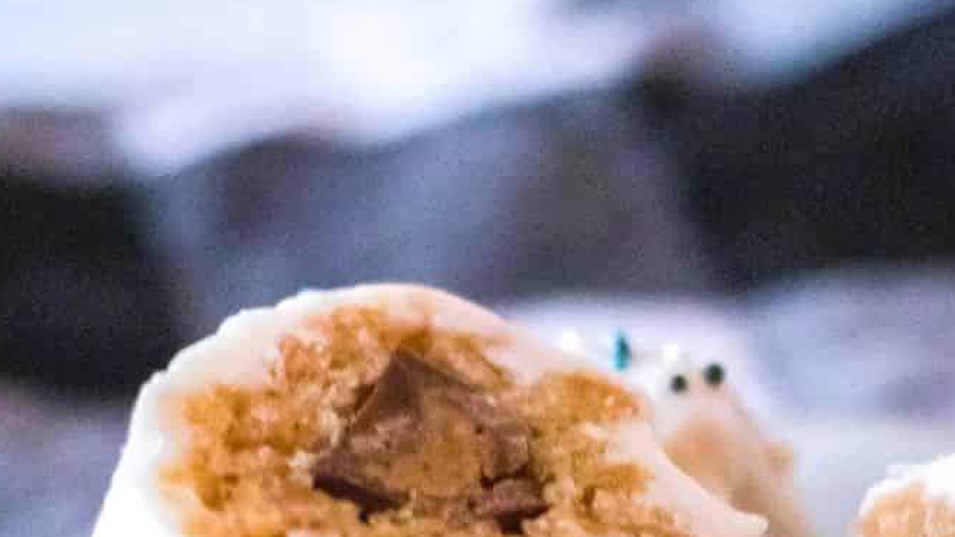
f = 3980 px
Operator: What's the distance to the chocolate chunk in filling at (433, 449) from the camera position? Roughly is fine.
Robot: 23 centimeters.
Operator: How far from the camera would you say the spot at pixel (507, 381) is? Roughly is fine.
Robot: 24 centimeters.
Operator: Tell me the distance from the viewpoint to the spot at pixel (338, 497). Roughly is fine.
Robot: 23 centimeters.
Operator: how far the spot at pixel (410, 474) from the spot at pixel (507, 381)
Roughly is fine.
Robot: 1 centimeter.
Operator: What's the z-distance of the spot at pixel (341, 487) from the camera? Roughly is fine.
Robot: 23 centimeters.
